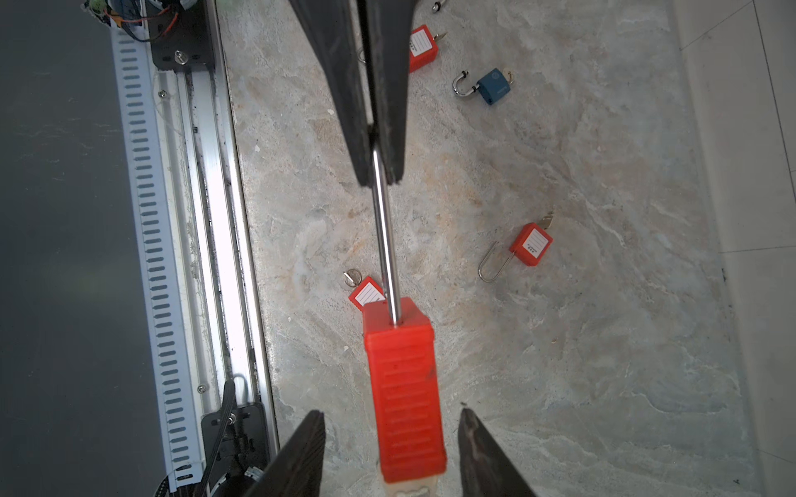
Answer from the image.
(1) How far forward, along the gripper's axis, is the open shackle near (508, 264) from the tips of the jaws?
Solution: About 12.0 in.
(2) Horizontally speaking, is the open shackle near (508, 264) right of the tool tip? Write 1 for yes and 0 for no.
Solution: 1
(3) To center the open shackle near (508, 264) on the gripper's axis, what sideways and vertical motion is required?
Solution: 7.4 in right, then 3.6 in down.
